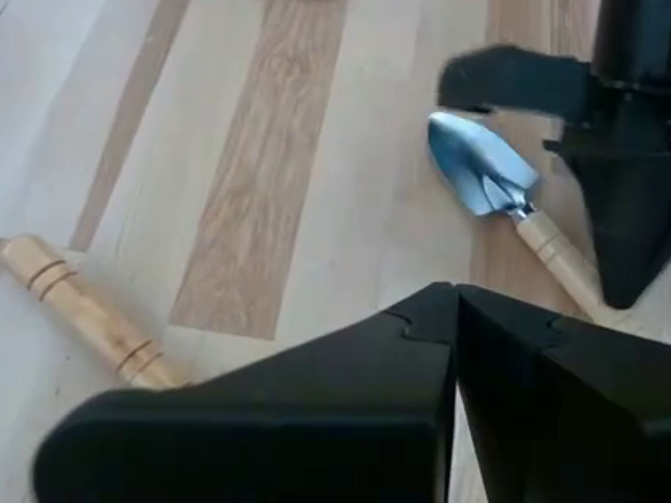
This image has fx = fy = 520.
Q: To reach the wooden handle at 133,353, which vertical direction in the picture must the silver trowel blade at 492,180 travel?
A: down
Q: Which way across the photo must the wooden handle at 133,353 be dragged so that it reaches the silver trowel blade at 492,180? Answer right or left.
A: right
